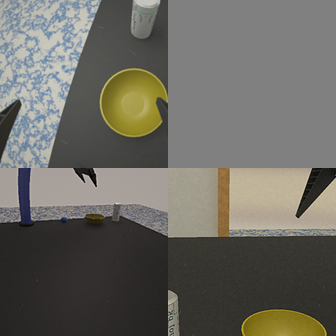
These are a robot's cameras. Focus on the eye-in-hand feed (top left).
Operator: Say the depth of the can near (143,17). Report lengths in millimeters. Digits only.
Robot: 271
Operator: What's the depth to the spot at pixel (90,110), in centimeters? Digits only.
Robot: 36.1
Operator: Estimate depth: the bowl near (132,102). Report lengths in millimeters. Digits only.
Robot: 337
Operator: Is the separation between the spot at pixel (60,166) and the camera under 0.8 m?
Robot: Yes
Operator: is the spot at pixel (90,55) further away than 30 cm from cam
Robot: Yes
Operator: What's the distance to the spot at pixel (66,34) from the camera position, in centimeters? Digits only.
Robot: 135.8
